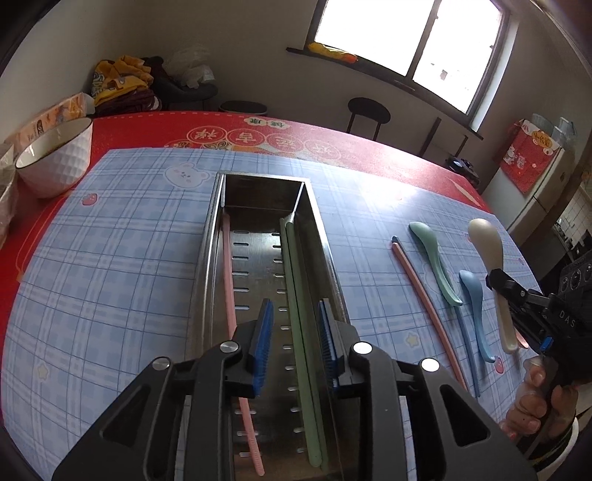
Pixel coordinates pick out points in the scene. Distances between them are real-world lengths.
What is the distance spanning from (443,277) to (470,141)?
1725 millimetres

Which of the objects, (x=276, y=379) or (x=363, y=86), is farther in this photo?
(x=363, y=86)

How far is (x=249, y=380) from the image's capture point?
6.5 cm

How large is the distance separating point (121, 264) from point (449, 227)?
0.47 m

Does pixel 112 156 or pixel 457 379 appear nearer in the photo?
pixel 457 379

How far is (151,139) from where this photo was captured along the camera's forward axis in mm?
308

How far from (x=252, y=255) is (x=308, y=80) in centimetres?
112.8

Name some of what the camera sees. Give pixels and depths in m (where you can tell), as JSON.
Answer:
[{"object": "pink chopstick", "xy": [228, 281], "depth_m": 0.176}, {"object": "white bowl", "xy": [59, 163]}, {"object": "long steel utensil tray", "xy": [211, 237], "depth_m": 0.155}, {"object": "red tablecloth", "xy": [332, 144], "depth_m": 0.434}, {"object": "black stool", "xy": [367, 111], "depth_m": 1.017}]

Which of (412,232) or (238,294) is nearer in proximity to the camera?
(238,294)

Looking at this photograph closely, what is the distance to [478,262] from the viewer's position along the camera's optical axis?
29.7 cm

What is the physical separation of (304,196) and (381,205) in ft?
0.49

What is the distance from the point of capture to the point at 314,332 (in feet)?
0.54

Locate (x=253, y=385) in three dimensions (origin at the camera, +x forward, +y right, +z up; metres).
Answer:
(0.064, -0.013, -0.046)

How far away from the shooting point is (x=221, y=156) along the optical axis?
1.003 ft

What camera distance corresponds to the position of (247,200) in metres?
0.24

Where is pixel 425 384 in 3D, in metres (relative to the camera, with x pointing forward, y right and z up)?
(0.056, 0.044, -0.046)

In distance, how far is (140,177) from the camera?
23.8 cm

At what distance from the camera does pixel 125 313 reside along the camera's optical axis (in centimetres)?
13.5
